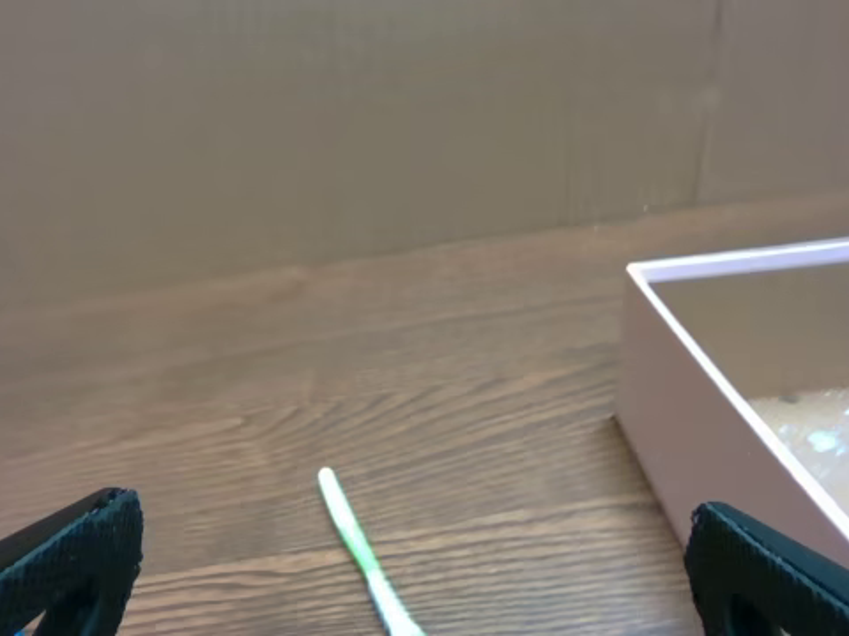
To be level with the box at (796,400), the gripper must still advance 22.1 centimetres.
The left/right displacement of the box relative to the tool tip is 23.5 centimetres to the right.
